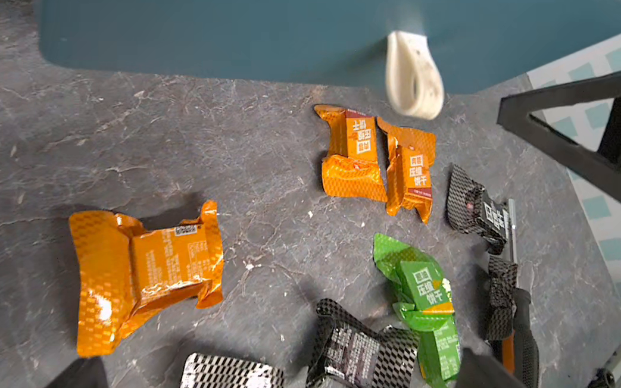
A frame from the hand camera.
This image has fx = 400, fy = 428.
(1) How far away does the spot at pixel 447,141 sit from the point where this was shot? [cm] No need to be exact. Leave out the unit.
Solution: 44
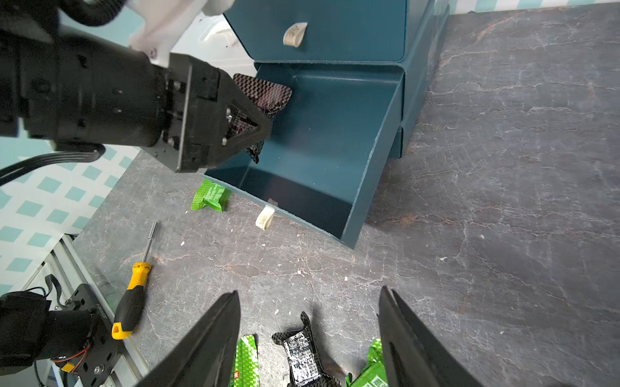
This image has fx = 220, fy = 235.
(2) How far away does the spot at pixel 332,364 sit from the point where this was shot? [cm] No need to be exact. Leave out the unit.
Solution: 24
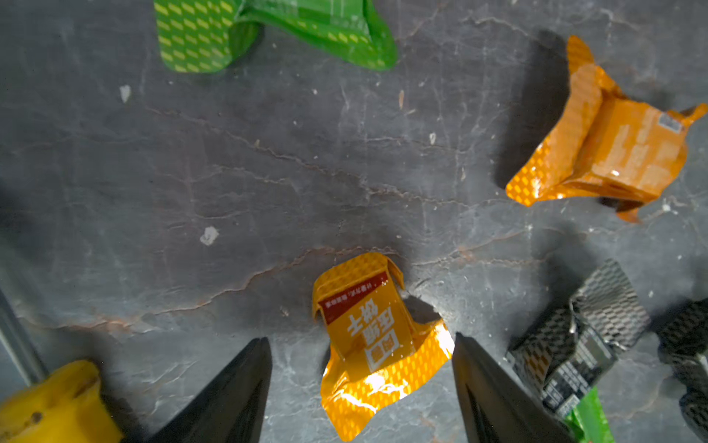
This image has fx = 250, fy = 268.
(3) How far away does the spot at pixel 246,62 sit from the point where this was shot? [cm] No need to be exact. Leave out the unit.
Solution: 10
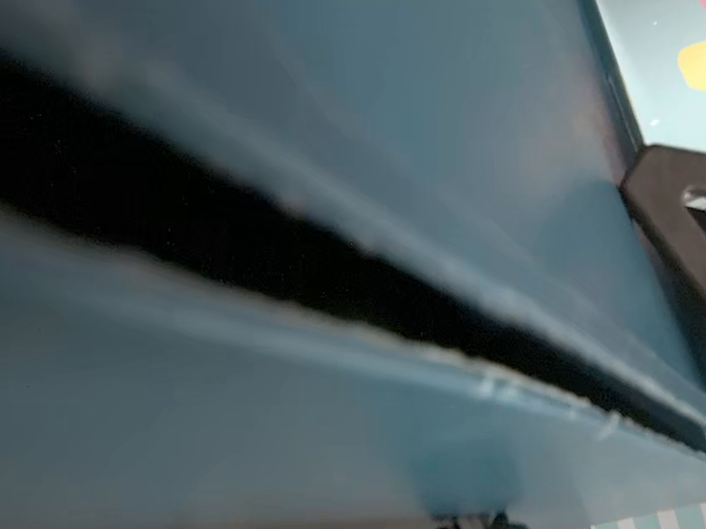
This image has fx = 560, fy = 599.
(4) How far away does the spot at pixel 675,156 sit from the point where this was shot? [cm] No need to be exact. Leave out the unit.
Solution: 13
